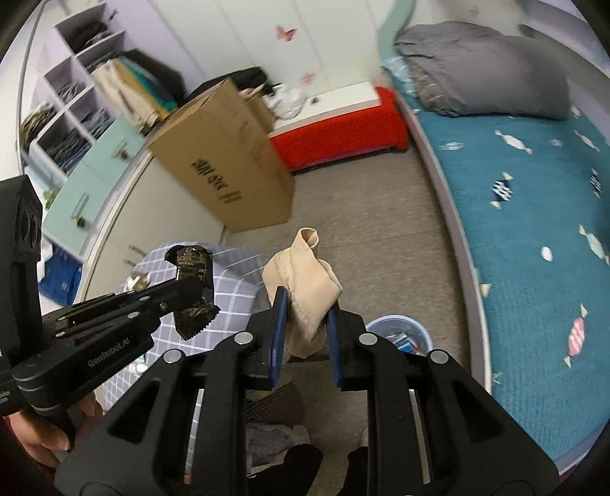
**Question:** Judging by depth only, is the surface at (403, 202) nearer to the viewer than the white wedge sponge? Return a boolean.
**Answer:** Not in view.

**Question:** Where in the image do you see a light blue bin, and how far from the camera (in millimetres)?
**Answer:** (395, 329), 712 mm

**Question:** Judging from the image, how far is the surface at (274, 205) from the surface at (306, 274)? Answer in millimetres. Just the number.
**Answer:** 1204

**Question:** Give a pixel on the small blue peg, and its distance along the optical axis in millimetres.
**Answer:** Can't see any small blue peg.

